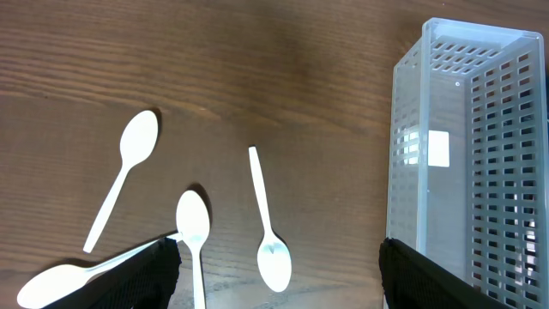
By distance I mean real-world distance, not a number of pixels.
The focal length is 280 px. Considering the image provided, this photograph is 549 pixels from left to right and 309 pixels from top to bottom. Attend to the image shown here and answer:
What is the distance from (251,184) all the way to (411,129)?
18.5 cm

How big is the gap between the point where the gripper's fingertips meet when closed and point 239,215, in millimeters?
236

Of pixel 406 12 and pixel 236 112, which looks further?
pixel 406 12

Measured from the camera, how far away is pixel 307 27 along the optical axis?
0.36 meters

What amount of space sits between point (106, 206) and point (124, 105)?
118 mm

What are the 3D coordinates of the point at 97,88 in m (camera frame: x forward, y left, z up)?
(0.326, 0.212, 0.078)

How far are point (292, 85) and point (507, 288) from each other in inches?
12.81

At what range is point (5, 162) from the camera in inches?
12.08

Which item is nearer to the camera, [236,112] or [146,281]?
[146,281]

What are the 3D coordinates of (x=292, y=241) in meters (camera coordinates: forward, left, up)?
(0.326, -0.019, -0.101)

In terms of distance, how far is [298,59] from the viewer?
0.35 m

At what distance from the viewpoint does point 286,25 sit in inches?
14.13

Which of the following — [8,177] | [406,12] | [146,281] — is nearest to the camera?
[146,281]

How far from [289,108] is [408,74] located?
14.2 centimetres

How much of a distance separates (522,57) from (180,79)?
38.1cm

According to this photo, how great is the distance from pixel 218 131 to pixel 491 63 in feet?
1.10

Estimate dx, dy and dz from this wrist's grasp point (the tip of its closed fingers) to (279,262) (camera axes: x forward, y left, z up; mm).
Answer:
(224, -4, -89)

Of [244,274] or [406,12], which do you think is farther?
[406,12]

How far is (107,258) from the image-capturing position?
305mm

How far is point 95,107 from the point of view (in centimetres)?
32.3

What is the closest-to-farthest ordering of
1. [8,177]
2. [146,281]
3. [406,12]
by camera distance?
[146,281] → [8,177] → [406,12]

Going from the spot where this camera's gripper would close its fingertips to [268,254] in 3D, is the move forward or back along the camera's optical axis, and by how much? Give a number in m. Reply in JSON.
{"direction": "forward", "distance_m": 0.225}

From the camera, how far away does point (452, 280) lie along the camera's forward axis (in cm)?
6.5

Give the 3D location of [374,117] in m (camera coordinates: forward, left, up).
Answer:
(0.355, -0.125, 0.049)

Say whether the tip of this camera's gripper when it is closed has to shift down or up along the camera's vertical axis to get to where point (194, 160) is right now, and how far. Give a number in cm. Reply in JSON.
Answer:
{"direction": "up", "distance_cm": 2.7}

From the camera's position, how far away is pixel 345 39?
36.4 centimetres

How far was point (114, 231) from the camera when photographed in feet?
1.01
